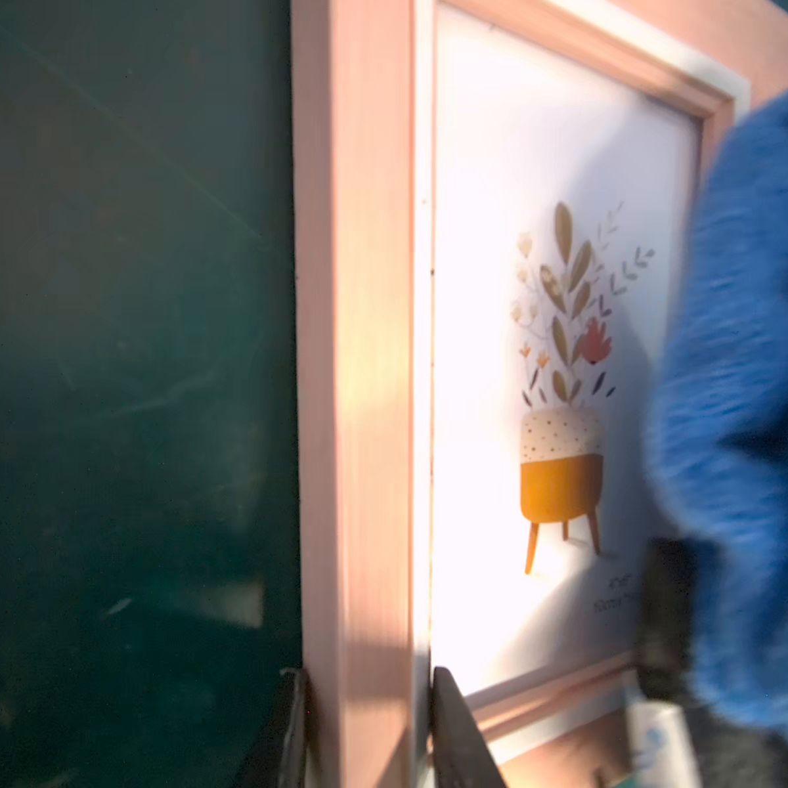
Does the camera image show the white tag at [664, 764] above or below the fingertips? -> Below.
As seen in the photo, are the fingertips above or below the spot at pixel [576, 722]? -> Above.
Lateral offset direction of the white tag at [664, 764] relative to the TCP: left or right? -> Right.
